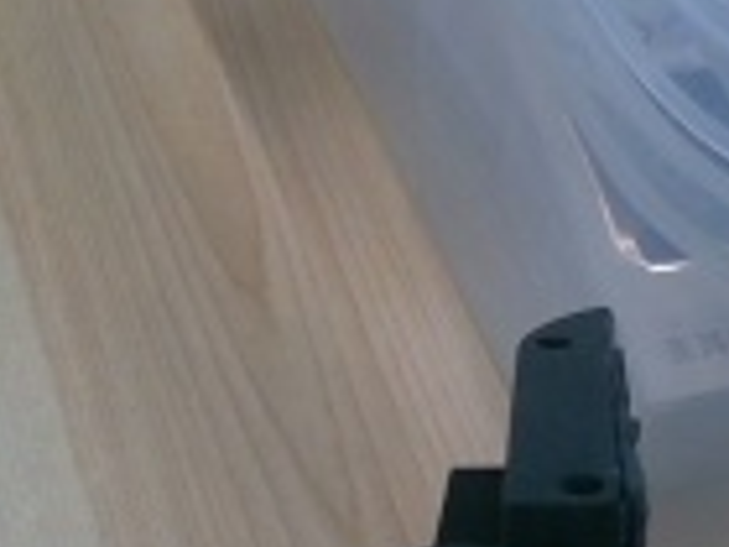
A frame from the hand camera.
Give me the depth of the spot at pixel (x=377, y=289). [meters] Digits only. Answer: 0.226
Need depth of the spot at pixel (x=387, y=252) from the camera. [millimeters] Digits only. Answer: 231
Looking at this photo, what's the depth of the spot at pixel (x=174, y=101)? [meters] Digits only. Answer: 0.254
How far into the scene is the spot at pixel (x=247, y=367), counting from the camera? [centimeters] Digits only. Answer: 21.7
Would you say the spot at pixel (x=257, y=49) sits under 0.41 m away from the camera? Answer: yes
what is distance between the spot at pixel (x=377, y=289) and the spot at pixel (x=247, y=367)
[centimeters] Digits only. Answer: 2.9
